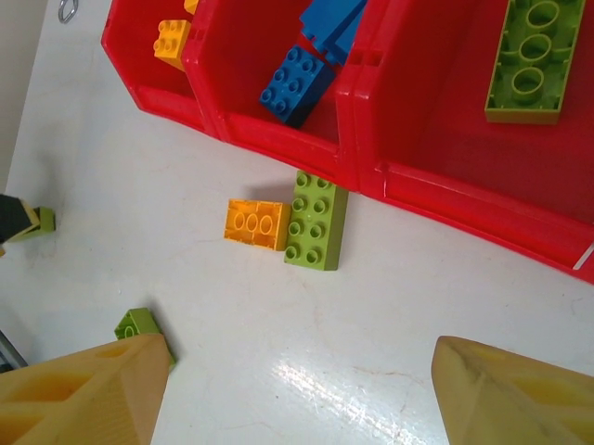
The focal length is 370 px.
- If paper is unrolled rightward across the image from beyond both, which of the orange lego at x=256, y=222 or the light-green lego at x=136, y=322 vanishes under it second?
= the orange lego
- Sweeping across the picture rightward, which of the orange lego at x=256, y=222 or the green lego at x=541, y=28 gets touched first?
= the orange lego
- If the gripper ignored the item closer to the image's bottom edge, which of the light-green lego at x=136, y=322 or the green lego at x=541, y=28 would it pick?
= the green lego
- From the camera's view, the space between the green lego at x=541, y=28 and the light-green lego at x=136, y=322 lies on which side of the light-green lego at x=136, y=322, left or right?
= right
